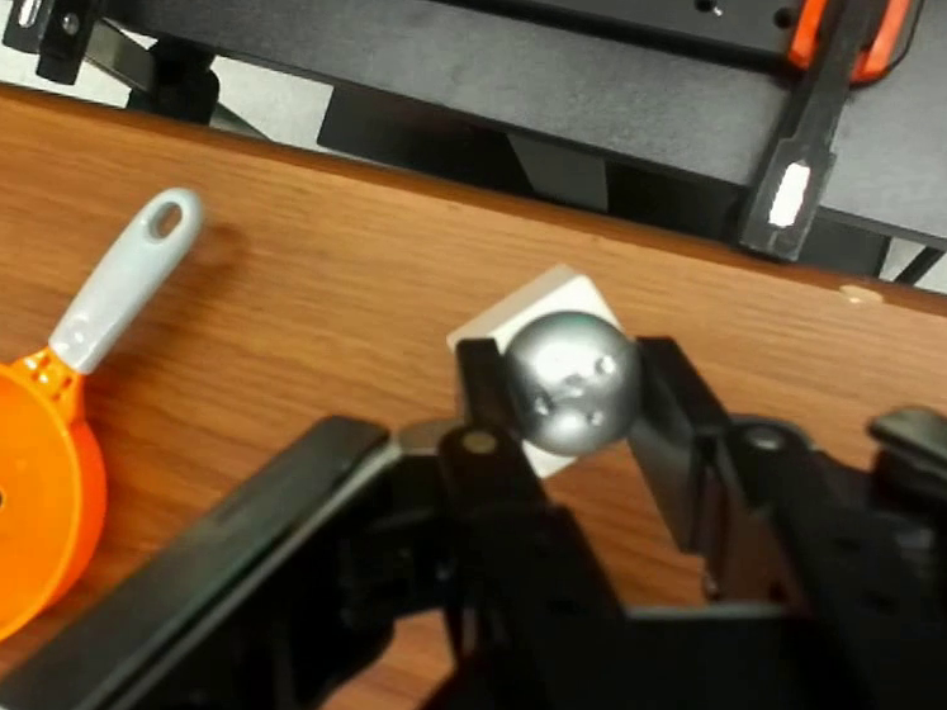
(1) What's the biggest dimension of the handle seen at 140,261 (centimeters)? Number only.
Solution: 6.5
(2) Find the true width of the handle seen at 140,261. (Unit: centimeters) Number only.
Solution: 1.9
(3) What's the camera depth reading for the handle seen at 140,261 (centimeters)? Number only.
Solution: 27.8
